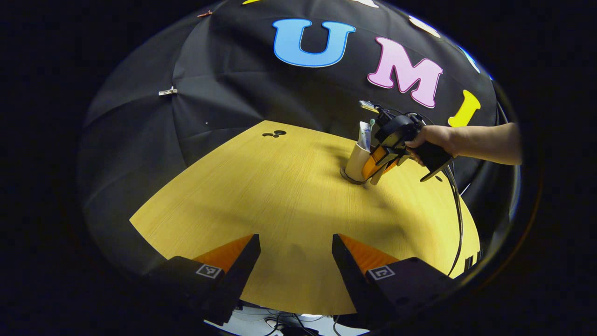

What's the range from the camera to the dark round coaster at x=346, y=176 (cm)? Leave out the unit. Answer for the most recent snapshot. 40
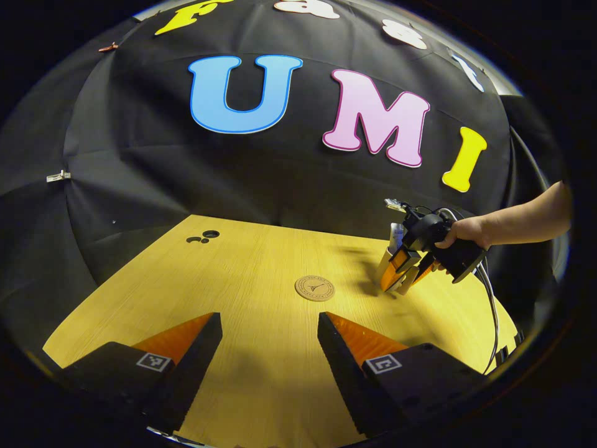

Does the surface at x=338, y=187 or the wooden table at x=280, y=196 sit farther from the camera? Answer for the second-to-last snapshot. surface at x=338, y=187
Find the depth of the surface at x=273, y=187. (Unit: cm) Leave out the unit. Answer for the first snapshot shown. 33
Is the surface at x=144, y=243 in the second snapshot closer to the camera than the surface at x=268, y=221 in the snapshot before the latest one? No.
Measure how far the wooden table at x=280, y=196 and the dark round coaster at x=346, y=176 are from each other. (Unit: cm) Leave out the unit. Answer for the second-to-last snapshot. 20
